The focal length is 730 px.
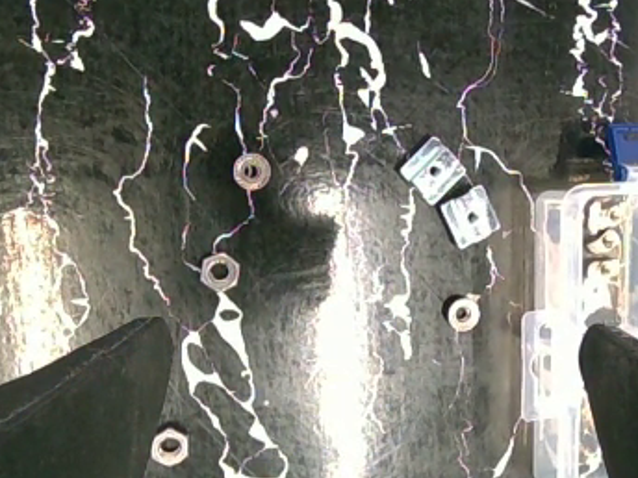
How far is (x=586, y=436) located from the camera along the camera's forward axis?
1.007 feet

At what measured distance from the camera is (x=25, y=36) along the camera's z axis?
0.834 feet

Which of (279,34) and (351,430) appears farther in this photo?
(351,430)

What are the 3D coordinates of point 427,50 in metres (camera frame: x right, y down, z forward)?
(0.042, -0.073, 0.278)

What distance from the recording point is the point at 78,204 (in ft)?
0.863

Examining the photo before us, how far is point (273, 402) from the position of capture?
0.282 metres

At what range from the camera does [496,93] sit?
284mm

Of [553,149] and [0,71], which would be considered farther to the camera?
[553,149]

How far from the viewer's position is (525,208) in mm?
291

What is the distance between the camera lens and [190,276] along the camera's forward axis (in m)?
0.272

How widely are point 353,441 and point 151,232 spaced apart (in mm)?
114

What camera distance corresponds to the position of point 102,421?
0.117 meters

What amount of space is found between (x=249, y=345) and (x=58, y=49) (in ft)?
0.410

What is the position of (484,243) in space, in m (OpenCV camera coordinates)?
(0.068, 0.002, 0.290)

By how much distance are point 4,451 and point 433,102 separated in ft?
0.732

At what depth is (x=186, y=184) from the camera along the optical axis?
268mm

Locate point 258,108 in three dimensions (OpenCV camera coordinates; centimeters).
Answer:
(-2.2, -4.8, 27.0)

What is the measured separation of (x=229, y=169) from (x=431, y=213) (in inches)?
3.15

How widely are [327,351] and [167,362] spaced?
138mm

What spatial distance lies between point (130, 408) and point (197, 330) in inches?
5.74

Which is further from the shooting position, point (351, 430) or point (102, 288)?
point (351, 430)
